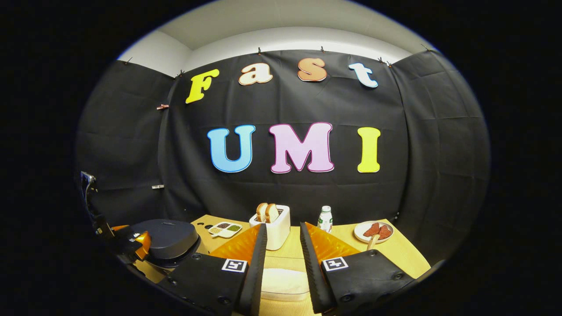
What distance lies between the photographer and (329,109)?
75.9 cm

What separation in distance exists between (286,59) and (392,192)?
131.3 centimetres

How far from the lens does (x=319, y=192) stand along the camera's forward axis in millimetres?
761

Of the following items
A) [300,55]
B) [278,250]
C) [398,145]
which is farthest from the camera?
[300,55]

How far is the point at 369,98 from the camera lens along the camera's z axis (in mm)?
735

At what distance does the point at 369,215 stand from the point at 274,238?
25.77 inches

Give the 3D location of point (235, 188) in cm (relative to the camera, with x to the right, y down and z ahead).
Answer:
(-28.4, 18.6, 80.9)

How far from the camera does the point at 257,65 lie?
793mm

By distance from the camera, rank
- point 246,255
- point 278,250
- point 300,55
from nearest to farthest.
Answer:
point 246,255 < point 278,250 < point 300,55

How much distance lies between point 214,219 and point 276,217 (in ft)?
1.593

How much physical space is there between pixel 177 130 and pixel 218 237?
0.810 metres

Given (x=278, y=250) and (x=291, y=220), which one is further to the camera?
(x=291, y=220)

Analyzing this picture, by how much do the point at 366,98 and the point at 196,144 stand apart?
3.954ft

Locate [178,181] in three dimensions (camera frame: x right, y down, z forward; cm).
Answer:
(-71.4, 15.5, 76.8)

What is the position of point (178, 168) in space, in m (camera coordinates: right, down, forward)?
(-0.719, 0.056, 0.772)

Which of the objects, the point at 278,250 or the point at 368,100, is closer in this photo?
the point at 278,250

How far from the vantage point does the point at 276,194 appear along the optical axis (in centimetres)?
78.7

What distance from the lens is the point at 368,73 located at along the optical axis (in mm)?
738

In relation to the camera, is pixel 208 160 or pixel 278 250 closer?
pixel 278 250

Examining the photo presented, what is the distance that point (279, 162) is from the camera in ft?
2.569

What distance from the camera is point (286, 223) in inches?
22.75

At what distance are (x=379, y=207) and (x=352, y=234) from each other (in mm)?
360

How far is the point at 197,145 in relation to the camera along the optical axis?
2.669 feet
